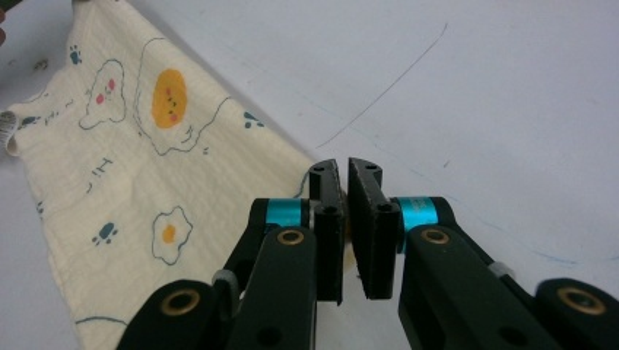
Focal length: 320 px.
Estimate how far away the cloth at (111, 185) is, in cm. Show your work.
True size ≈ 14.6 cm
Endpoints: (50, 257), (208, 73)
Apparent size = sqrt((208 - 50)^2 + (257 - 73)^2) = 243 px
Distance from the camera = focal length * true size / apparent size = 320 * 14.6 / 243 = 19.2 cm
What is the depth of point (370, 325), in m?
0.13
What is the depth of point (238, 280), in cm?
7.0
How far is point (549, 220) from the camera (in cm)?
12.9
